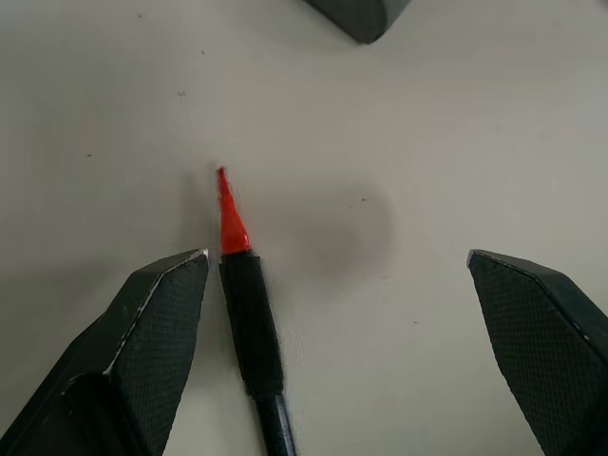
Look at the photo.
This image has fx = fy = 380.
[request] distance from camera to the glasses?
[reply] Not in view.
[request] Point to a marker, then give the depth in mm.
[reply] (249,313), 117 millimetres
